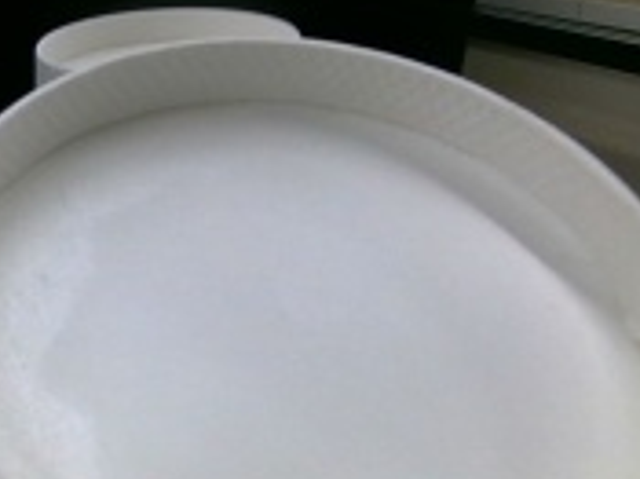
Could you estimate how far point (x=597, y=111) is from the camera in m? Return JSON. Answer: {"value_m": 1.62}
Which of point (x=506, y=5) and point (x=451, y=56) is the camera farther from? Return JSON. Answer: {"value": "point (x=506, y=5)"}
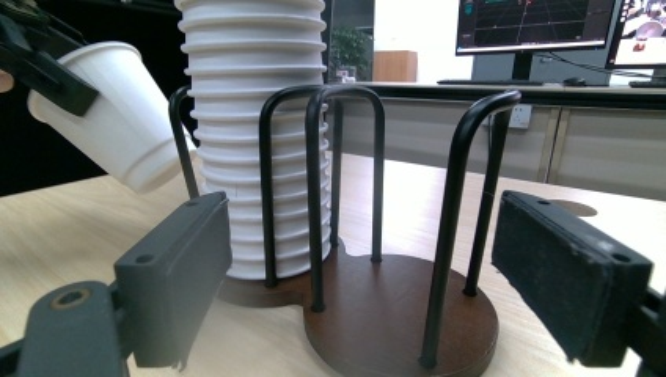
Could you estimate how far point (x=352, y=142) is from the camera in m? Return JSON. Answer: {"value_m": 1.77}
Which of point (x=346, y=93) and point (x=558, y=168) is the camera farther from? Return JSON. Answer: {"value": "point (x=558, y=168)"}
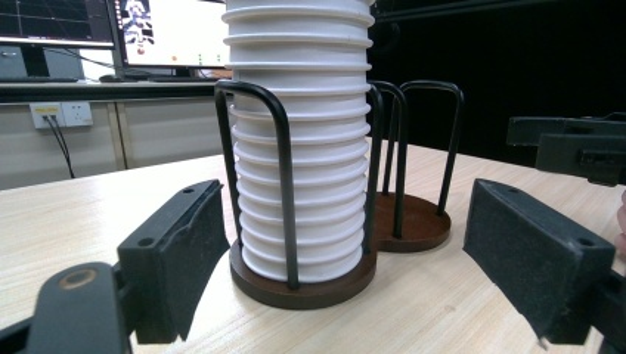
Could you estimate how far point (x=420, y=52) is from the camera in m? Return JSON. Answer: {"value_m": 0.91}
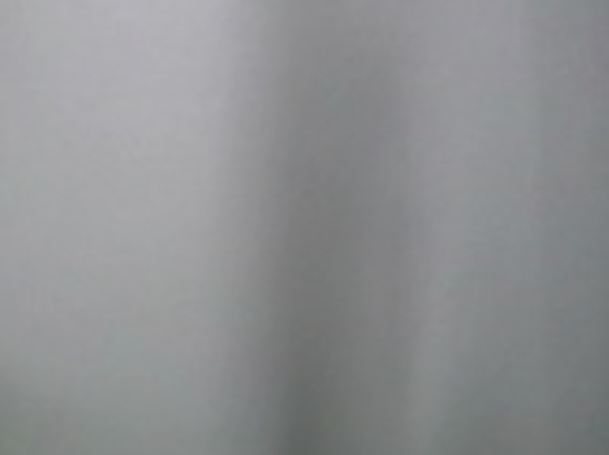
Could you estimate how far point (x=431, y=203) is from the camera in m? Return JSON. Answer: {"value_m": 0.06}
